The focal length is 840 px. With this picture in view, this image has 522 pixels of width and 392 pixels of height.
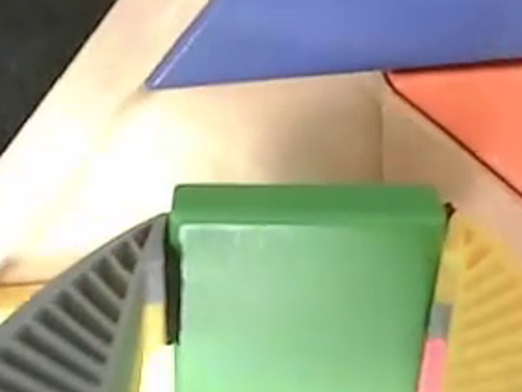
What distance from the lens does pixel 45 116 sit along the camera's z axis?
130mm

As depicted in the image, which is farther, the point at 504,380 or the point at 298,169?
the point at 298,169

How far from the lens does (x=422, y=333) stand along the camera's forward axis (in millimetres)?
121

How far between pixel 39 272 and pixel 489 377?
0.081 metres

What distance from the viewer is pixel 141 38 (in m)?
0.122

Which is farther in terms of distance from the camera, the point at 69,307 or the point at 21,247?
the point at 21,247

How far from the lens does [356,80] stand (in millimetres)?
128

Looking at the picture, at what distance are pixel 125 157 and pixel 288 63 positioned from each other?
3.1 centimetres

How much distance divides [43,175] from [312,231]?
48 millimetres

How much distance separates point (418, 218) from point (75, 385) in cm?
4.8

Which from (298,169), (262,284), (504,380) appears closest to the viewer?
(504,380)

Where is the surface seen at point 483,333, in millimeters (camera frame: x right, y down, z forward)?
(26, 16, 102)

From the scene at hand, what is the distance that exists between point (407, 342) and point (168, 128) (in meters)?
0.048

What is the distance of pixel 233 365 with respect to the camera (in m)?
0.123

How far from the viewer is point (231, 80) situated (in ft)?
0.416

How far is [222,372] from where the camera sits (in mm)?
123

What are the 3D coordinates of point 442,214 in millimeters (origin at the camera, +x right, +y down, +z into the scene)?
(24, 2, 114)

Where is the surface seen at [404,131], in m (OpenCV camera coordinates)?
(0.022, -0.010, 0.130)

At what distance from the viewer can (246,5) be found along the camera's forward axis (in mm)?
121

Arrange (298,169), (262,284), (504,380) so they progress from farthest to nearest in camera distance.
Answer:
(298,169)
(262,284)
(504,380)

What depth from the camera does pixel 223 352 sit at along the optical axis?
12.2 centimetres

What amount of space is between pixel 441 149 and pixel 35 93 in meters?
0.064
